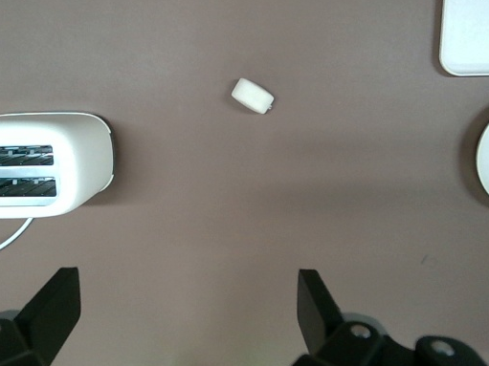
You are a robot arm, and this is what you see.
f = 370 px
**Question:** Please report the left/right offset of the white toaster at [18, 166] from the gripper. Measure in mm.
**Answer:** 248 millimeters left

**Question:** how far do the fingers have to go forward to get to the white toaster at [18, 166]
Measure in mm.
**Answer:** 331 millimeters

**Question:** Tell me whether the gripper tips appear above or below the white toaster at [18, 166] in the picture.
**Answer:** below

